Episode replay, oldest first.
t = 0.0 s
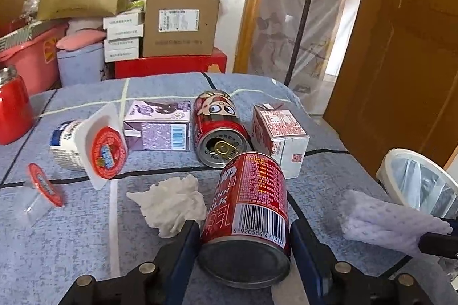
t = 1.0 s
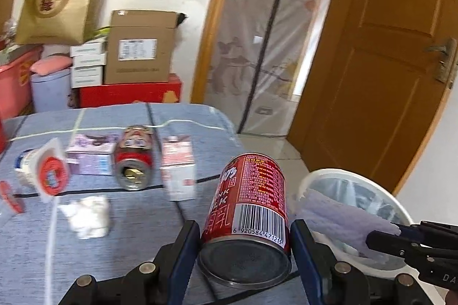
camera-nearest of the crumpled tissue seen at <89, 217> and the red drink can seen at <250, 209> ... red drink can
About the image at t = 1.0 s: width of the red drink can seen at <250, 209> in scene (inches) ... 2
